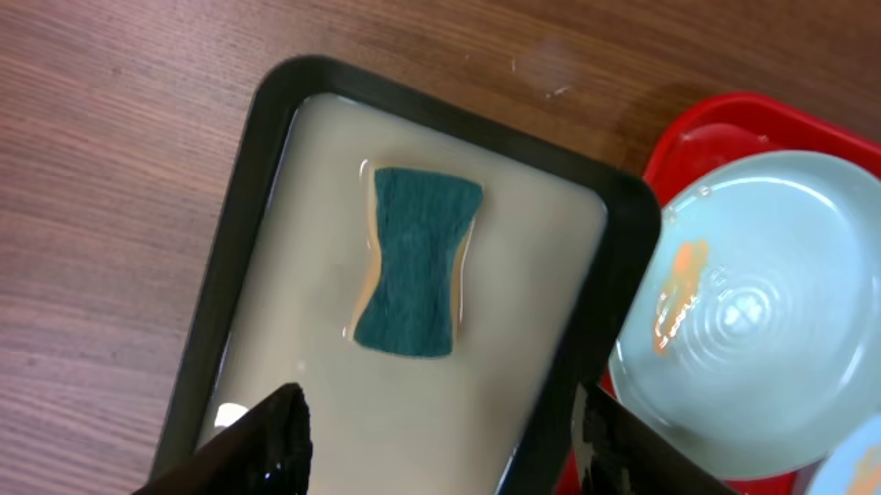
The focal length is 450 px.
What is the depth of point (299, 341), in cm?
23.5
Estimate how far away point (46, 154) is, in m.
0.210
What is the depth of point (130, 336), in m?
0.228
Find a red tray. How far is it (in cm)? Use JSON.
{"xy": [738, 124], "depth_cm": 23.8}
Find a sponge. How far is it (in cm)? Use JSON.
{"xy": [423, 204], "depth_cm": 20.4}
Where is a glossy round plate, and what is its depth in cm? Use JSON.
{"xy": [753, 391], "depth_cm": 26.8}
